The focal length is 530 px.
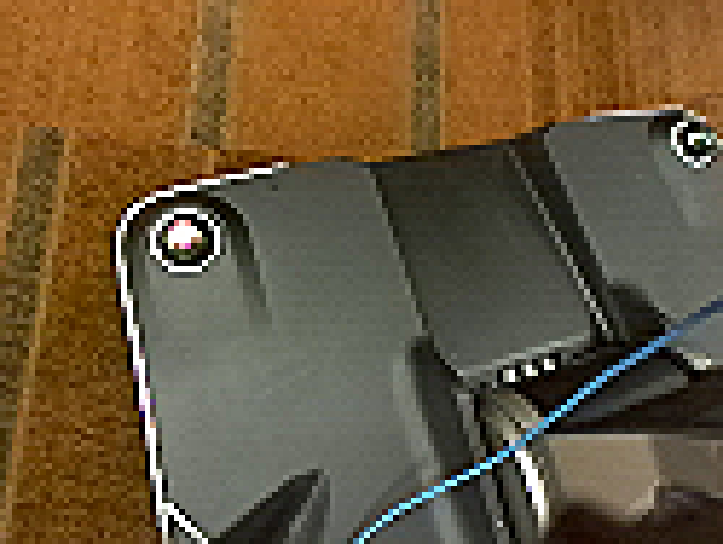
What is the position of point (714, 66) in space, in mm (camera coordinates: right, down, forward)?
(707, -413, 996)

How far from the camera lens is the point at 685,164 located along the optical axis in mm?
551

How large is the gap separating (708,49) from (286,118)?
2.833ft

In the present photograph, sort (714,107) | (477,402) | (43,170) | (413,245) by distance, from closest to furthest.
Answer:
(477,402)
(413,245)
(43,170)
(714,107)

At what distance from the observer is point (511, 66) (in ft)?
2.948

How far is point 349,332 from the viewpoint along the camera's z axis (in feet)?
1.440

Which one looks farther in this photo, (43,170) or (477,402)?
(43,170)

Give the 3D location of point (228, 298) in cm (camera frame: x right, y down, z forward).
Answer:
(-10.8, 2.1, 43.8)

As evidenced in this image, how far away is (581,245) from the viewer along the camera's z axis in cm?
51.1

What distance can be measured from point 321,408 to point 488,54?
722 millimetres

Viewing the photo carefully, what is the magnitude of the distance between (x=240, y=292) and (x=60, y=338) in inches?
13.92

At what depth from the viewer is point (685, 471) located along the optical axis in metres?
0.241

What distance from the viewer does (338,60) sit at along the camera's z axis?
0.817 metres

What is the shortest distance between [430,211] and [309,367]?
205 mm

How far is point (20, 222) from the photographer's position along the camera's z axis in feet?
2.237

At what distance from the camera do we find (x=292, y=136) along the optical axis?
0.784 metres

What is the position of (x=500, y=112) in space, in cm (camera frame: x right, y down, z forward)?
(23.8, -27.2, 88.0)

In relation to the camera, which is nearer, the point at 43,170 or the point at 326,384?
the point at 326,384

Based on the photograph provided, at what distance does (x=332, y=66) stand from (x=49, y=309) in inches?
20.10

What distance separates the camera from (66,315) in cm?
67.3

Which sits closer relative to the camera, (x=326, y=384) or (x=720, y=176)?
(x=326, y=384)

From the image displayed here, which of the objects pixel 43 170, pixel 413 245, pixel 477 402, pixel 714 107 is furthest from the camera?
pixel 714 107

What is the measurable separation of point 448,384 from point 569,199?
241 millimetres
